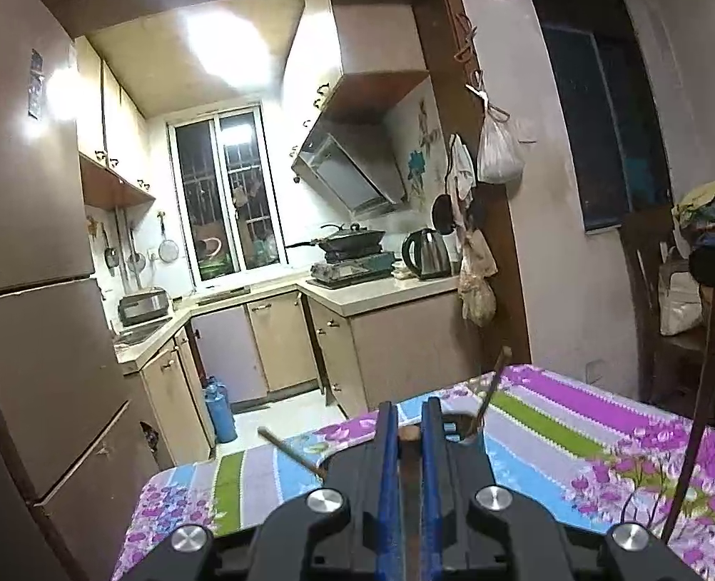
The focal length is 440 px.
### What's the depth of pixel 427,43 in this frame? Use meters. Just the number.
1.56

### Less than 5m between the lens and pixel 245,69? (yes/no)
yes

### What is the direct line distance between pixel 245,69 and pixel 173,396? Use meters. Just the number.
2.19

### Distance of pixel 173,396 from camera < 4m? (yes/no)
yes

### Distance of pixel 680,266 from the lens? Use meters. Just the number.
1.48

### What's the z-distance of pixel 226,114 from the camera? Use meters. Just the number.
3.27

